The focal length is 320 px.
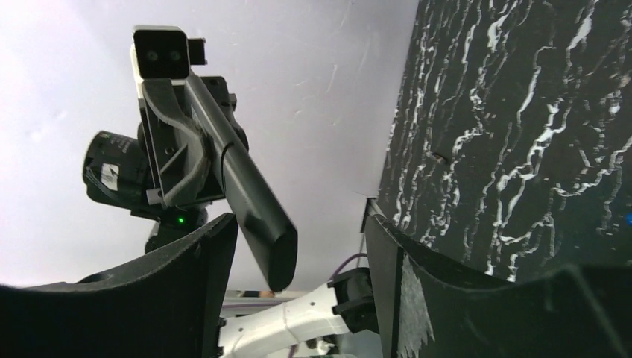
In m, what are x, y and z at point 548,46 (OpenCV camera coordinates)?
(0.241, -0.140, 0.331)

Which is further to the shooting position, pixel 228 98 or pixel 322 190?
pixel 322 190

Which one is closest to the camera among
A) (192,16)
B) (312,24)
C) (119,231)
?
(192,16)

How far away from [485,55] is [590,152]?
0.202 m

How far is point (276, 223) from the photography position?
0.421ft

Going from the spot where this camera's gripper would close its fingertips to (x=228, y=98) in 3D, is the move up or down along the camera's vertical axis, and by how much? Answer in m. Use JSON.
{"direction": "up", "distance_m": 0.086}

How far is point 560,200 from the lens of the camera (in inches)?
11.96

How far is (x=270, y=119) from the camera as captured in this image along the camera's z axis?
0.685m

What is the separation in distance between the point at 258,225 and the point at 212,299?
0.109 feet

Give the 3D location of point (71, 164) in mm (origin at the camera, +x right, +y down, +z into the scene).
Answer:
(-503, -37, 655)

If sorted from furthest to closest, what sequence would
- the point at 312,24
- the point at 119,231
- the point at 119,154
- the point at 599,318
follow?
the point at 119,231, the point at 312,24, the point at 119,154, the point at 599,318

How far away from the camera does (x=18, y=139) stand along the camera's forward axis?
0.623 m

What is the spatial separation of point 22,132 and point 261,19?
0.511 m

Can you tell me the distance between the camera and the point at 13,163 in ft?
2.092

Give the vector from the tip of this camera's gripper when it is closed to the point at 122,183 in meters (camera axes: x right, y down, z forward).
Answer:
(-0.175, -0.016, 0.152)

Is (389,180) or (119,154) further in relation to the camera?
(389,180)

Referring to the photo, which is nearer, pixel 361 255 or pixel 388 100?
pixel 388 100

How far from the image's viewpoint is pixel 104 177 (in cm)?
29.8

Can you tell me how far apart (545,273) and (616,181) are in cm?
10.7

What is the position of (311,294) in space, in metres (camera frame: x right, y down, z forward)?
(-0.007, 0.171, 0.495)

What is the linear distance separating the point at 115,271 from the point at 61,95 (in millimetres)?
706

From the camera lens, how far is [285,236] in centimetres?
12.6

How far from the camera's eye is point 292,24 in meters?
0.624

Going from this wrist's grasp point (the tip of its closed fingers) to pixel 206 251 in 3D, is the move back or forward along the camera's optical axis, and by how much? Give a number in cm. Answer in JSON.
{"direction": "back", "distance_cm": 4.0}

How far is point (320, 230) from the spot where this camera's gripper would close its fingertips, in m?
0.663

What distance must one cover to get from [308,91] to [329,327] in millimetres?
452

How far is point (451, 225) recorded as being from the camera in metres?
0.469
